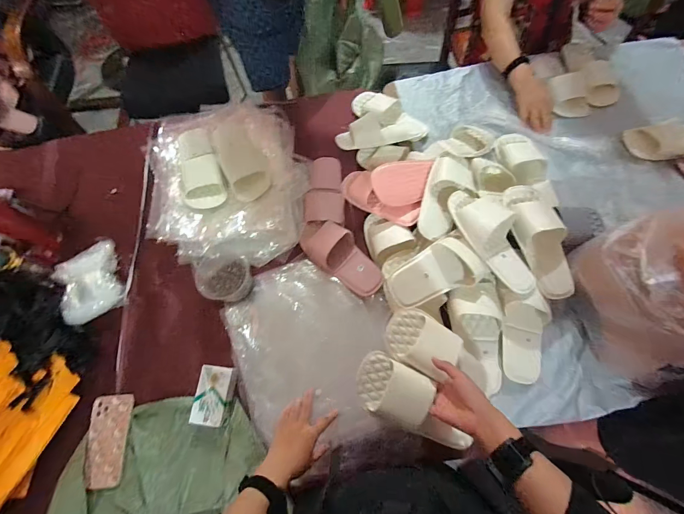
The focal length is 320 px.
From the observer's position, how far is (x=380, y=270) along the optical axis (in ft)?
2.378

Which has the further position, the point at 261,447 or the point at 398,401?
the point at 261,447

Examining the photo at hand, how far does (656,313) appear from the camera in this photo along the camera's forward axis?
504 millimetres

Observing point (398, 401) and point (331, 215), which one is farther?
point (331, 215)

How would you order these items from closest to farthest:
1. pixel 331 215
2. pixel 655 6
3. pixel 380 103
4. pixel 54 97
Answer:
pixel 331 215
pixel 380 103
pixel 655 6
pixel 54 97

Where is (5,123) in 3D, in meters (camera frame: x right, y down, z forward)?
(-1.282, -0.507, 1.221)

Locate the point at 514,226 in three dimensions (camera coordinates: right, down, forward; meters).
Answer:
(0.356, -0.063, 0.661)

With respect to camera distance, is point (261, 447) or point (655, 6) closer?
point (261, 447)

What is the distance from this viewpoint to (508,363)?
641 mm

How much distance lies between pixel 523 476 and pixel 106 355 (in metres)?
0.780

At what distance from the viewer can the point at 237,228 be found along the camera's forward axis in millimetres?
758

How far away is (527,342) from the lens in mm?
644

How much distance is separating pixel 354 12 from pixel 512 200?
0.806 meters

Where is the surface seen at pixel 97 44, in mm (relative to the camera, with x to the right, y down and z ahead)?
(-1431, -1242, 1874)

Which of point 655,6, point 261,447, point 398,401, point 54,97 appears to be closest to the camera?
point 398,401

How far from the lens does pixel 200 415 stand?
61.6cm

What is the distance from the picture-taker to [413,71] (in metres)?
1.302

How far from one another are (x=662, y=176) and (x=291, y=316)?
0.927 meters

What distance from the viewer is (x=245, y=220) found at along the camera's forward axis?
2.523 ft

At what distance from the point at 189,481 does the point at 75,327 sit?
39.9cm

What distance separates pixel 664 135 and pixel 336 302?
0.880 m

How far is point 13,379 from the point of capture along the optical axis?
613 mm

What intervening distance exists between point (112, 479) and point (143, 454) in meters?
0.069
